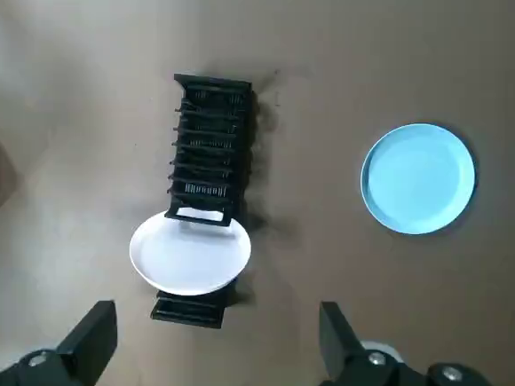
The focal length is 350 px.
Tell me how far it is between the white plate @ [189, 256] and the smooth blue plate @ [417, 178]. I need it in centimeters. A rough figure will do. 40cm
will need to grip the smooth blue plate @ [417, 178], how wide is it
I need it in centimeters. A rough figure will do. 19cm
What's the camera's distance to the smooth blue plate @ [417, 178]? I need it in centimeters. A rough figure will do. 58cm
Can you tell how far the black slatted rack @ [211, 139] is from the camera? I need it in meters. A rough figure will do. 0.57m
